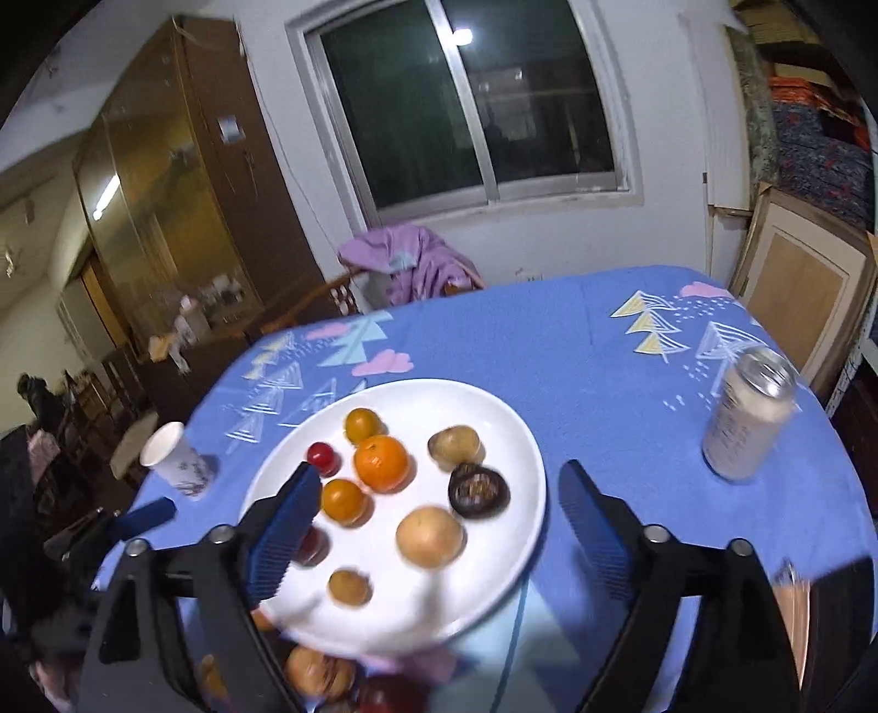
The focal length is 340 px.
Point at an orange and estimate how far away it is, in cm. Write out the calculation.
Position in the image: (379, 459)
Opposite edges: (369, 438), (394, 488)
Apparent size = √((394 - 369)² + (488 - 438)²) = 56 px
Real size ≈ 4.6 cm
Distance from the camera = focal length × real size / apparent size = 340 × 4.6 / 56 = 27.9 cm
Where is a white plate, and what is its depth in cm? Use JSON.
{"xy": [416, 607], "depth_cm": 18.6}
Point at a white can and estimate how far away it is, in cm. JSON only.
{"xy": [727, 444], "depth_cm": 17.5}
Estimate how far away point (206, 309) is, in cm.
134.5
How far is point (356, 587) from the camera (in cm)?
18.5
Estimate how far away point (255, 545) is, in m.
0.07
